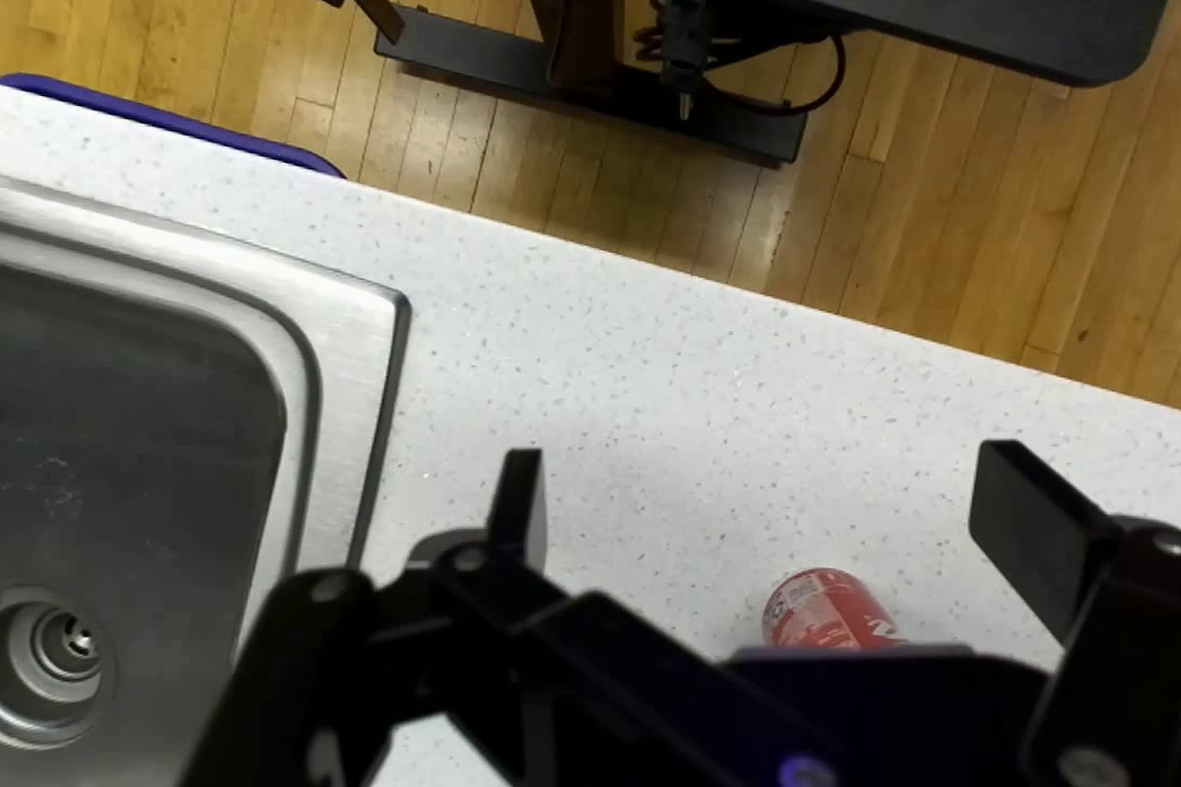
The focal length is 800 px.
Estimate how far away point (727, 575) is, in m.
0.397
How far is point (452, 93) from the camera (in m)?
1.242
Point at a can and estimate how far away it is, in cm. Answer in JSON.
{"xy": [826, 611], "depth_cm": 34.5}
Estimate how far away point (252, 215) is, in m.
0.373
